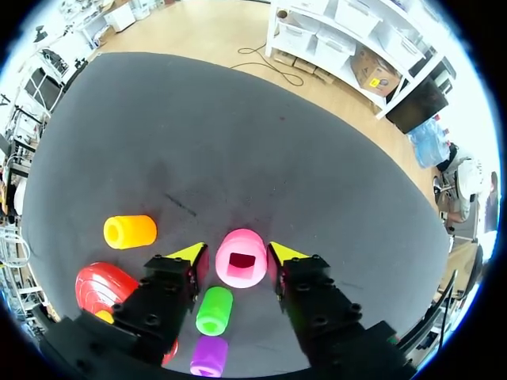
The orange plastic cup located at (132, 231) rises 5 centimetres from the tabletop.
